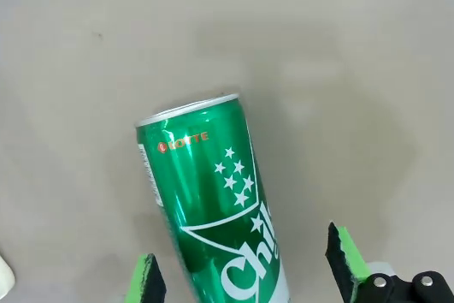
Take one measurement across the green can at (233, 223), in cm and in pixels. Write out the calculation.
Physical size ≈ 4.6 cm
Edge pixels: (173, 239), (269, 214)
Size in pixels = sqrt((269 - 173)^2 + (239 - 214)^2) = 99 px
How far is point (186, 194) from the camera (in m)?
0.123
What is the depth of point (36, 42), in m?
0.164
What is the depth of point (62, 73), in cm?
16.8
